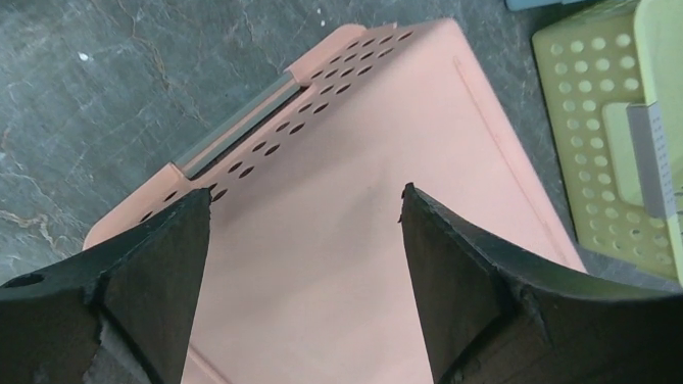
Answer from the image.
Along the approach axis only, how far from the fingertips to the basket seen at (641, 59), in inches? Approx. 5.1in.
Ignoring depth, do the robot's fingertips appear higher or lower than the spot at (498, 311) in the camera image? Higher.
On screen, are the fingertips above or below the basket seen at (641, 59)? Below.
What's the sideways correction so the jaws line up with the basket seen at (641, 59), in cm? Right: 20.4cm.
